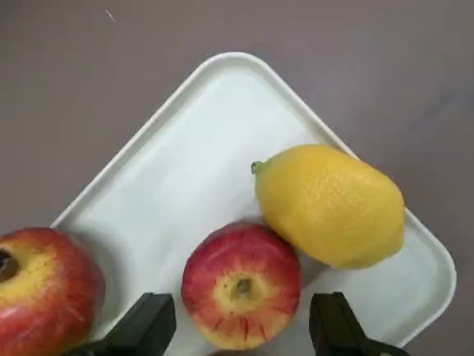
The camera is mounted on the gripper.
Prompt: Check whether the red apple at [241, 277] measures more than 10 centimeters from side to side.
Response: No.

Prompt: How wide is the lemon at [329, 203] from the gripper's point of view in cm? Use a full sentence.
Response: The width across the lemon at [329, 203] works out to 5 centimeters.

Prompt: Please report the distance between the lens and the red apple at [241, 277]. [cm] Use a full sentence.
Response: The distance between the lens and the red apple at [241, 277] is 16 centimeters.

Prompt: Guess how far the lemon at [329, 203] is from the lens. [cm] Use a full sentence.
Response: The lemon at [329, 203] is at a depth of 15 centimeters.

